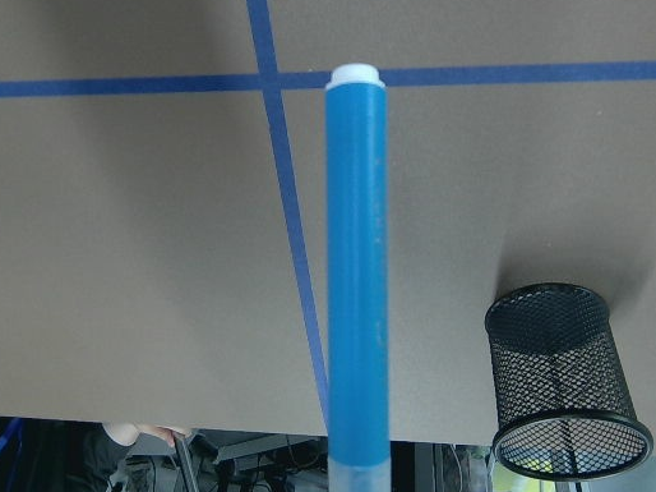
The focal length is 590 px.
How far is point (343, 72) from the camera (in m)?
0.125
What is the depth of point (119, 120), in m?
0.338
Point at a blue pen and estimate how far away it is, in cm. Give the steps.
Location: (356, 96)
Edge pixels: (330, 303), (386, 303)
Size in the image = 386 - 330 = 56 px
Real size ≈ 1.2 cm
Depth = focal length * real size / size in the image = 590 * 1.2 / 56 = 12.6 cm
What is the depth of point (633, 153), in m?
0.314
